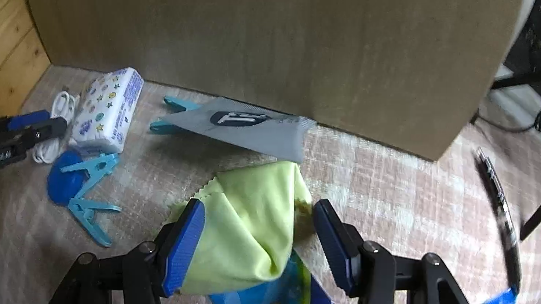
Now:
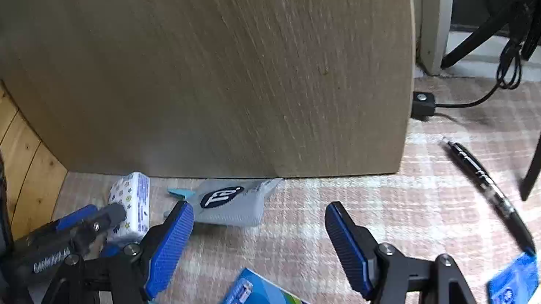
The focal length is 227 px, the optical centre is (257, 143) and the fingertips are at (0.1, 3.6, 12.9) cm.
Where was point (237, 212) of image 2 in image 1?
[266, 139]
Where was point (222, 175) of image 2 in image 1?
[241, 98]
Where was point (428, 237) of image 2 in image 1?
[449, 239]
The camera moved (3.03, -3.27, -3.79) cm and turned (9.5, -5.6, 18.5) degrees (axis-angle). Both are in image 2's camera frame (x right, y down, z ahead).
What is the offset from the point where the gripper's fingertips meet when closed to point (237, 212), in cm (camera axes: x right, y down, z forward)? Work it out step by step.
Same point in image 1: (266, 139)
Lens distortion: small
Corrected for the turn = (266, 139) rotated by (-9.5, 5.6, -18.5) degrees = (293, 170)
Shift in x = 293 − 237 = 56 px
Pixels from centre = 293 − 257 = 36 px
Depth = (focal length × move right − pixels from centre × move ahead) ÷ shift = (227 × 3.03 − 36 × (-3.79)) ÷ 56 = (687.81 − (-136.44)) ÷ 56 = 824.25 ÷ 56 = 14.7 cm
Right of the camera ≈ -1.4 cm
Down from the camera ≈ 4.6 cm
From the fingertips = (right, down, depth) − fingertips = (-1.4, 4.6, 14.7) − (0.1, 3.6, 12.9) = (-1.5, 1.0, 1.8) cm
Is that point where the fingertips would close? maybe
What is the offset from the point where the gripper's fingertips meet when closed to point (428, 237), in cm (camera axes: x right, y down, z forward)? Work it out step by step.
Same point in image 1: (449, 239)
Lens distortion: too large to triangulate
Depth by eye ≈ 11.5 cm
Right of the camera ≈ 12.0 cm
Down from the camera ≈ 6.6 cm
From the fingertips = (right, down, depth) − fingertips = (12.0, 6.6, 11.5) − (0.1, 3.6, 12.9) = (11.9, 3.0, -1.4) cm
Is that point where the fingertips would close? no
